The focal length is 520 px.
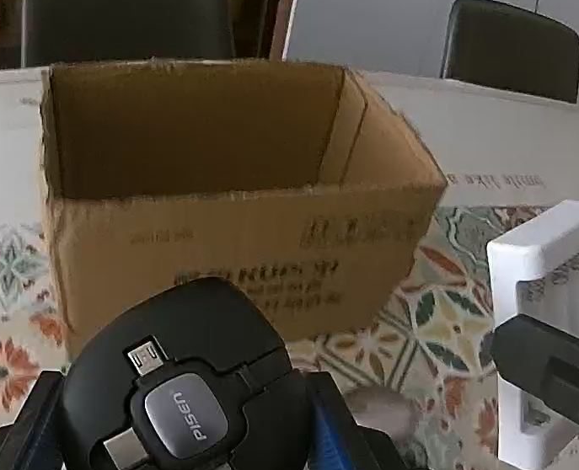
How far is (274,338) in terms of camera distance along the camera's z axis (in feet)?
0.354

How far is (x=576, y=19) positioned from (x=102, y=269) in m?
1.557

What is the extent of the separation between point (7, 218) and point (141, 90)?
0.179 meters

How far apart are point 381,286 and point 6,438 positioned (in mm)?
294

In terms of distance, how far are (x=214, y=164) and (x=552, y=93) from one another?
80.2 centimetres

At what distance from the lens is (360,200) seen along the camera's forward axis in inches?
10.98

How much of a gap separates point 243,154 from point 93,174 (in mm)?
122

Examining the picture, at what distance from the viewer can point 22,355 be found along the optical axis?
1.050 feet

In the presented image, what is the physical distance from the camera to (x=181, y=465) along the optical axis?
8.9 cm

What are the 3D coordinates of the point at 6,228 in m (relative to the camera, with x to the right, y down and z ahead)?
(-0.240, -0.007, 0.396)

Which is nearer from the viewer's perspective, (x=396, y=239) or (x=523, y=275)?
(x=523, y=275)

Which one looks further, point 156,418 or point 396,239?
point 396,239

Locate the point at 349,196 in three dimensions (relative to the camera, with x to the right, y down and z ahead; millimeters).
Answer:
(32, -20, 273)

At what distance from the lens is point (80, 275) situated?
25.3 cm

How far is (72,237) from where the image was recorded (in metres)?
0.232

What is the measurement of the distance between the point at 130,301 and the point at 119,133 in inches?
5.60

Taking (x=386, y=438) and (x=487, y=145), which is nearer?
(x=386, y=438)

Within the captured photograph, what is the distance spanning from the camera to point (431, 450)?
0.344 m

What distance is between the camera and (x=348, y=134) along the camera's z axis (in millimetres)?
412

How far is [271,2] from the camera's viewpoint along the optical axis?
1.211 metres

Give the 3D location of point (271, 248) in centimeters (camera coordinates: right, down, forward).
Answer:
(-1.0, 0.7, 28.3)

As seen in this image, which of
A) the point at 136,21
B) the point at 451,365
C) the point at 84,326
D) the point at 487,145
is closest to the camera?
the point at 84,326

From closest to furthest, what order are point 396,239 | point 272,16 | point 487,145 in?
1. point 396,239
2. point 487,145
3. point 272,16
